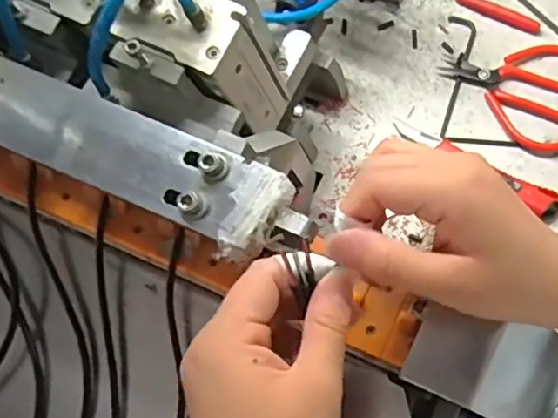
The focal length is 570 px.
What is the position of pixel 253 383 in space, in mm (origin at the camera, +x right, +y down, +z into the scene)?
(-9, 69, 225)

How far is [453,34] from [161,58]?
0.917 feet

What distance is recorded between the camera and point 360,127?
49.4 centimetres

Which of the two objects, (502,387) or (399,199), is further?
(502,387)

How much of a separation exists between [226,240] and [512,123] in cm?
30.7

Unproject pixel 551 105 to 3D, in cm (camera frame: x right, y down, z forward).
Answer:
(22.9, -9.0, 45.2)

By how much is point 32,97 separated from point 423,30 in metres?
0.324

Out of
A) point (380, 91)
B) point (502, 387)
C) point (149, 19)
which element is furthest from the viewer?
point (380, 91)

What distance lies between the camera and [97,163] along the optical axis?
294 millimetres

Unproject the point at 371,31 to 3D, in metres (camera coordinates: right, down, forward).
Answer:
(0.085, -0.156, 0.520)

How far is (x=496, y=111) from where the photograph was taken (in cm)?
46.2

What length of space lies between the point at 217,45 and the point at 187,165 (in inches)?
3.07

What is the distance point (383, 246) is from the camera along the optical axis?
240 millimetres

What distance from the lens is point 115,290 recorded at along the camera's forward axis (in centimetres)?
37.7

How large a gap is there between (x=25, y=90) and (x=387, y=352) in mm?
220

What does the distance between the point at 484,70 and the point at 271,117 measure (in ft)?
0.671

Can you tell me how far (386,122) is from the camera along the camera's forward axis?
1.602 ft

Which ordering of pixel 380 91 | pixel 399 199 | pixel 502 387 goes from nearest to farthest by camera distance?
1. pixel 399 199
2. pixel 502 387
3. pixel 380 91

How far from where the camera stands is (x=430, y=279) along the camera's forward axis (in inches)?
9.19

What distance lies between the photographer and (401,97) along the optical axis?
19.40 inches

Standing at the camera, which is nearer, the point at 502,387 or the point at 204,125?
the point at 502,387

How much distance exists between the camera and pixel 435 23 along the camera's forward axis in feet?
1.657

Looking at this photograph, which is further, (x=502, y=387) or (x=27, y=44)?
(x=27, y=44)
